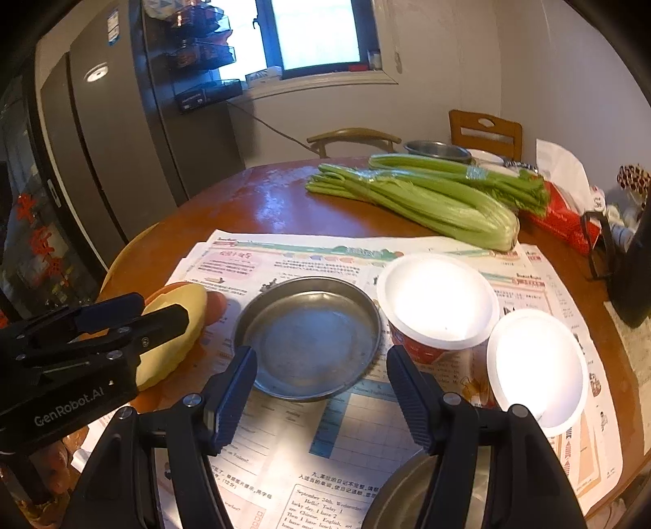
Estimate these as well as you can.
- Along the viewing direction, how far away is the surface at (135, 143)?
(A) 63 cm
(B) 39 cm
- A
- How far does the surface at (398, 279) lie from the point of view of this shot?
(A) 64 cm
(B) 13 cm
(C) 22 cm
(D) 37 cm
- C
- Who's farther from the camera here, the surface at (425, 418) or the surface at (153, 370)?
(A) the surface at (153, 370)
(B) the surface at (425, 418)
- A
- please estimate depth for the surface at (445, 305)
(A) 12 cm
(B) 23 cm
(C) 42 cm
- B
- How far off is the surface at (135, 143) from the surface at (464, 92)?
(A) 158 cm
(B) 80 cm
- A
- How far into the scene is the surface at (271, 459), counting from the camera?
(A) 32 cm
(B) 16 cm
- B
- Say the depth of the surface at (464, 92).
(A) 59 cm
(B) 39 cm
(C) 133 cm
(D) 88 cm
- D
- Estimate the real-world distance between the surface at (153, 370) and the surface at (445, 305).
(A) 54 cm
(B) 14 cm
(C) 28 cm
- C
